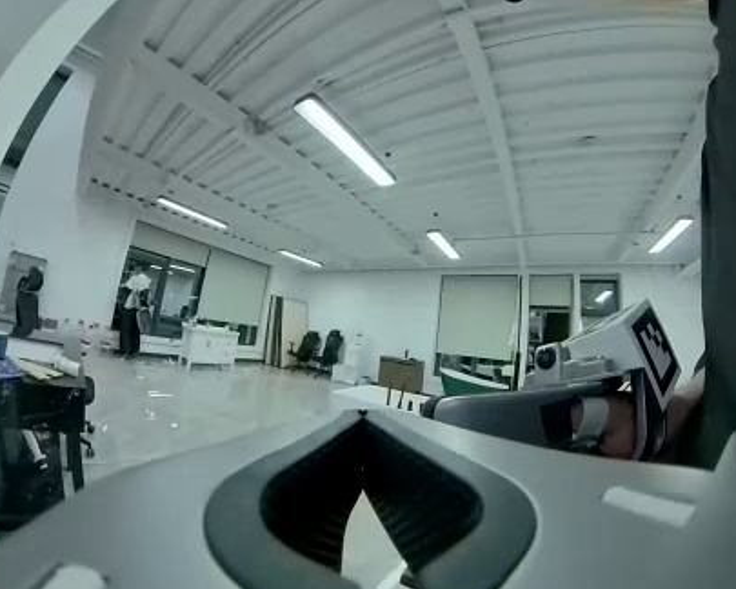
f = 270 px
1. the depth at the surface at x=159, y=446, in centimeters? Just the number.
173.4
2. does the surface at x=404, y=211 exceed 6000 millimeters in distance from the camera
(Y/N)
N
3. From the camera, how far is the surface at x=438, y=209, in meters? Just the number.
3.532
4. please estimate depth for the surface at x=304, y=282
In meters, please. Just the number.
5.492
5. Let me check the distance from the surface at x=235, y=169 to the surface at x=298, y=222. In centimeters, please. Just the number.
156.2
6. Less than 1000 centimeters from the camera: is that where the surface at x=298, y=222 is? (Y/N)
Y
